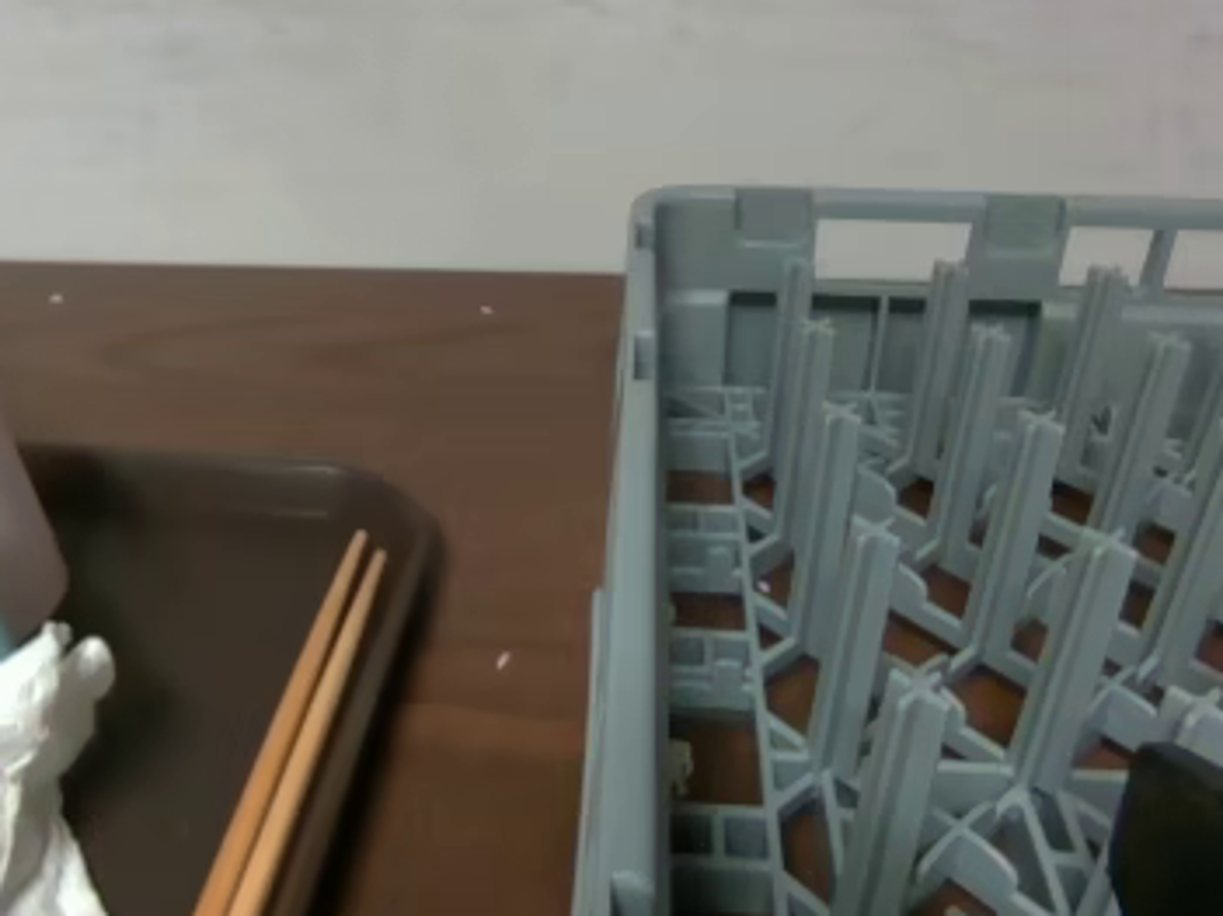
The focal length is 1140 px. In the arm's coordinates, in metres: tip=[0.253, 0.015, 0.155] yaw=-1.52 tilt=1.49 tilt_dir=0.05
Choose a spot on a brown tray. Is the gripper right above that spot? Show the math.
Brown tray: at (207, 541)
Spot straight below the gripper: below the picture
Offset right in the picture: about -0.125 m
Offset up in the picture: about 0.265 m
Picture right, in the arm's axes = (cos(yaw), sin(yaw)) = (cos(-1.52), sin(-1.52)) = (0.051, -0.999)
Picture up, in the arm's axes = (-sin(yaw), cos(yaw)) = (0.999, 0.051)
Move = offset right * picture right + offset up * picture up = -0.125 * (0.051, -0.999) + 0.265 * (0.999, 0.051) = (0.258, 0.138) m
Goal = tip + move = (0.253, 0.015) + (0.258, 0.138) = (0.511, 0.153) m
Length of the move = sqrt(0.258^2 + 0.138^2) = 0.293 m
Lined up (within 0.02 m)? 0.293 >= 0.02, so no
